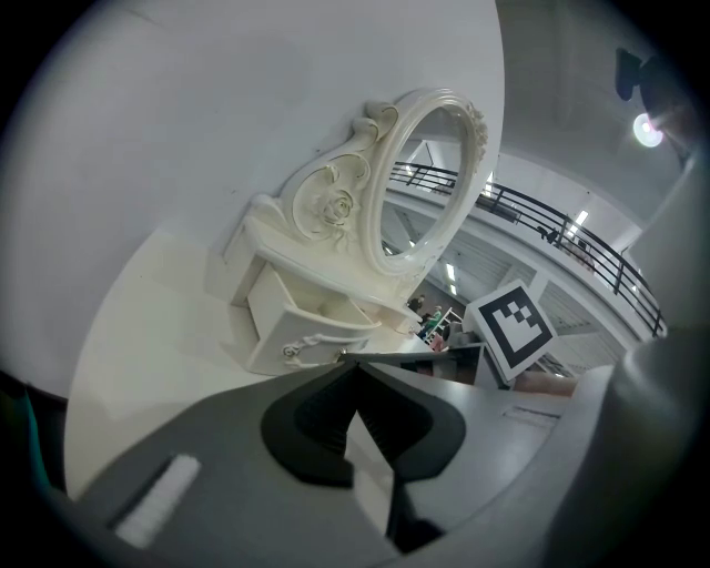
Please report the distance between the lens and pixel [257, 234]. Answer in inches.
Pixel [257, 234] appears at a camera distance of 6.5 inches.

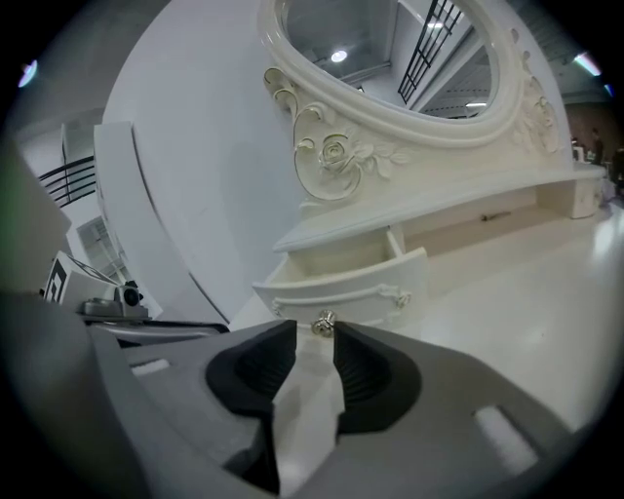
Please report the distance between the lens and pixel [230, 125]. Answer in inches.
Pixel [230, 125] appears at a camera distance of 11.3 inches.

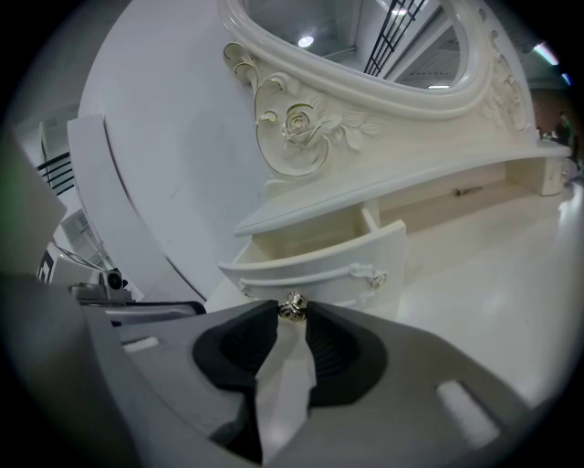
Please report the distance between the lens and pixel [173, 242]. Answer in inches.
Pixel [173, 242] appears at a camera distance of 21.4 inches.

